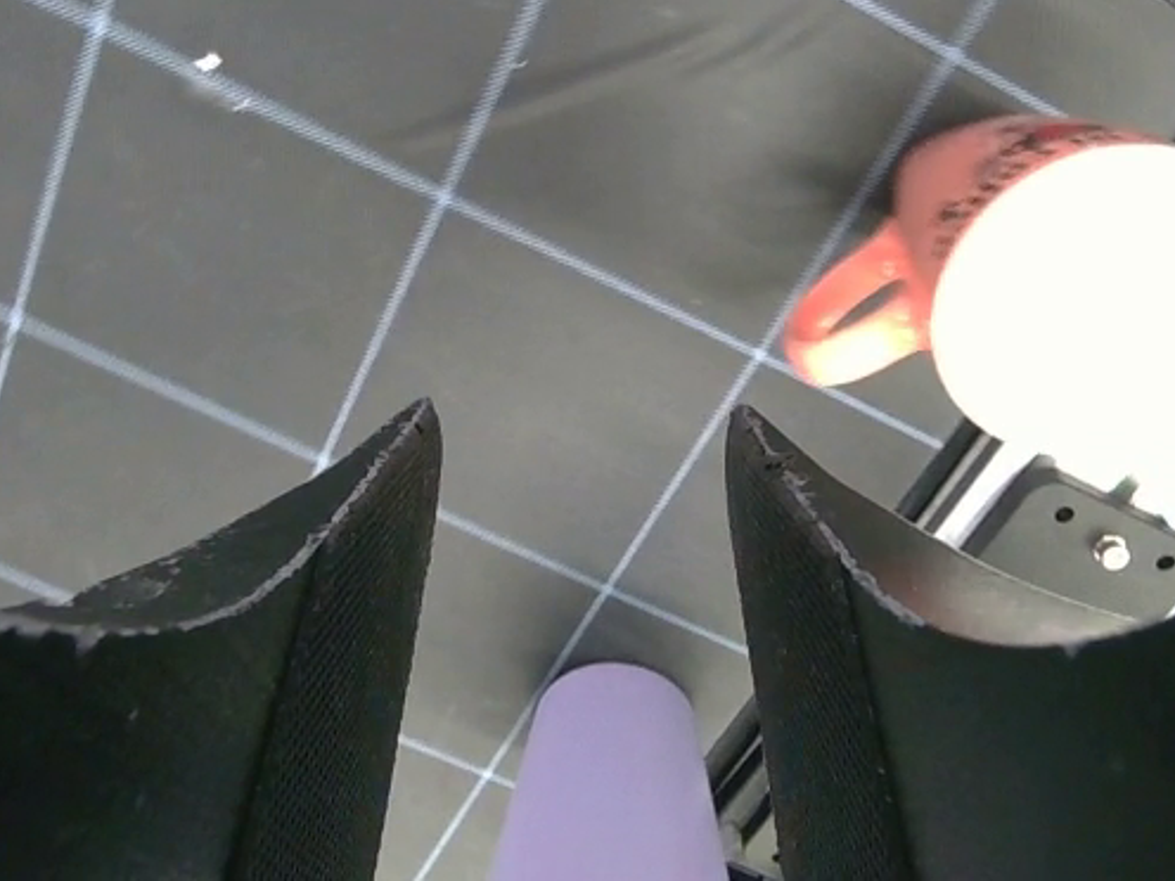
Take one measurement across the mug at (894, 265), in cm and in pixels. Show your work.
True span: about 8.6 cm
Edge pixels: (783, 344), (1097, 123)
Apparent span = sqrt((1097 - 783)^2 + (344 - 123)^2) = 384 px
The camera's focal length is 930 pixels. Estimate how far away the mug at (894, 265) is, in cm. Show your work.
Depth = focal length * true span / apparent span = 930 * 8.6 / 384 = 20.8 cm
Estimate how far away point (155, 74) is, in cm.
27.2
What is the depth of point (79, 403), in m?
0.313
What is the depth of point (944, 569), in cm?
8.4
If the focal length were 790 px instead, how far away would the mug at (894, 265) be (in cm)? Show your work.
Depth = focal length * true span / apparent span = 790 * 8.6 / 384 = 17.7 cm
